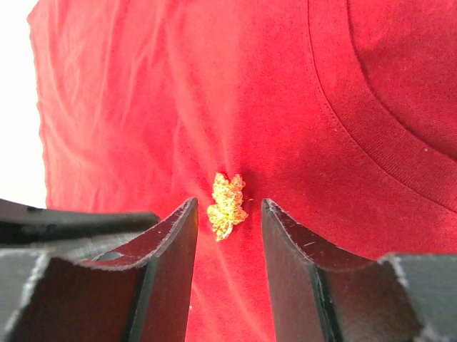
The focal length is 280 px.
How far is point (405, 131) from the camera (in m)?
0.12
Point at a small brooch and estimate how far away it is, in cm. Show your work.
Position in the image: (226, 214)
Endpoints: (224, 177), (228, 234)
Size in pixels = √((228 − 224)² + (234 − 177)²) = 57 px
True size ≈ 3.8 cm
Depth = focal length × true size / size in pixels = 280 × 3.8 / 57 = 18.7 cm
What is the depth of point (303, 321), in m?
0.07
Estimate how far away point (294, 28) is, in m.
0.15
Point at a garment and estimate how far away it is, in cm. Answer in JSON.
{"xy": [164, 94], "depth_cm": 23.5}
